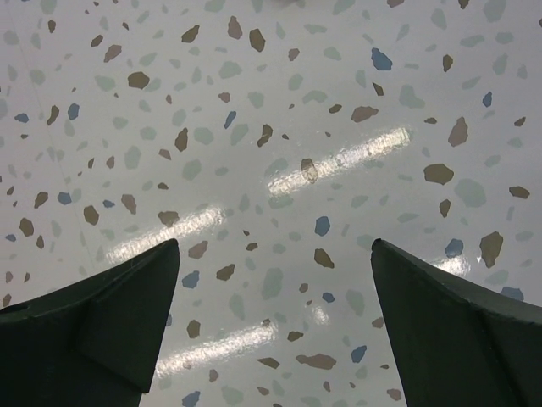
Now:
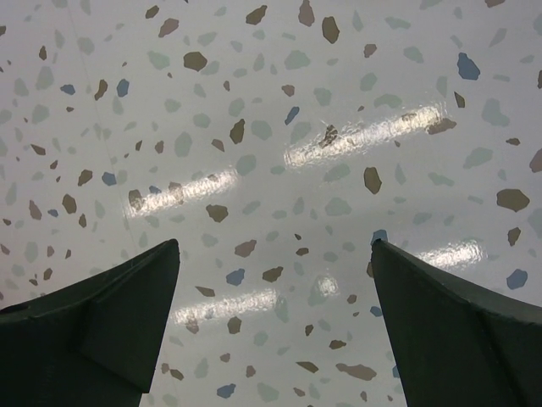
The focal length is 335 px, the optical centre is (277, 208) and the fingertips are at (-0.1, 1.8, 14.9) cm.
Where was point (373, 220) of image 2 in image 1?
[315, 208]
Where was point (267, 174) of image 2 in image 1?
[213, 176]
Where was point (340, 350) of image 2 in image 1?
[298, 341]
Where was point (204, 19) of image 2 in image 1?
[144, 43]
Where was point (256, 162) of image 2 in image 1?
[201, 166]
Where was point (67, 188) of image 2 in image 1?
[24, 212]
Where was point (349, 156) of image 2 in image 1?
[286, 150]
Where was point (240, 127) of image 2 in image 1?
[183, 135]
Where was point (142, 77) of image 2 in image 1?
[91, 100]
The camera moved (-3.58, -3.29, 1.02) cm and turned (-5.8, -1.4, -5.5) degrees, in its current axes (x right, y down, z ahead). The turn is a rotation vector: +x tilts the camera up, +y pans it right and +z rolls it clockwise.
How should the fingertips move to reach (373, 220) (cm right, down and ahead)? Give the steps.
Same point in image 1: (315, 208)
Lens distortion: small
With the camera's turn undone = (315, 208) rotated by (5.8, 1.4, 5.5) degrees = (325, 178)
Shift in x = 325 − 373 = -48 px
Pixels from centre = 325 − 277 = 48 px
Depth = (focal length × move right − pixels from centre × move ahead) / shift = (335 × (-3.58) − 48 × 1.02) / (-48) = (-1199.3 − 48.96) / (-48) = -1248.26 / (-48) = 26.0 cm
Right of the camera = (x − centre x) × depth / focal length = (373 − 277) × 26.0 / 335 = 7.5 cm
Down from the camera = (y − centre y) × depth / focal length = (220 − 208) × 26.0 / 335 = 0.9 cm
Offset = (right, down, depth) − fingertips = (7.5, 0.9, 26.0) − (-0.1, 1.8, 14.9) = (7.6, -0.9, 11.1) cm
Would closing now pinch that exact spot? no
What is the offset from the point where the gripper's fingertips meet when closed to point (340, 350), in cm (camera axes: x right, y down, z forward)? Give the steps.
Same point in image 1: (298, 341)
Lens distortion: small
With the camera's turn undone = (298, 341) rotated by (5.8, 1.4, 5.5) degrees = (295, 305)
Shift in x = 295 − 340 = -45 px
Pixels from centre = 295 − 277 = 18 px
Depth = (focal length × move right − pixels from centre × move ahead) / shift = (335 × (-3.58) − 18 × 1.02) / (-45) = (-1199.3 − 18.36) / (-45) = -1217.66 / (-45) = 27.1 cm
Right of the camera = (x − centre x) × depth / focal length = (340 − 277) × 27.1 / 335 = 5.1 cm
Down from the camera = (y − centre y) × depth / focal length = (350 − 208) × 27.1 / 335 = 11.5 cm
Offset = (right, down, depth) − fingertips = (5.1, 11.5, 27.1) − (-0.1, 1.8, 14.9) = (5.2, 9.7, 12.2) cm
Would closing now pinch that exact spot? no
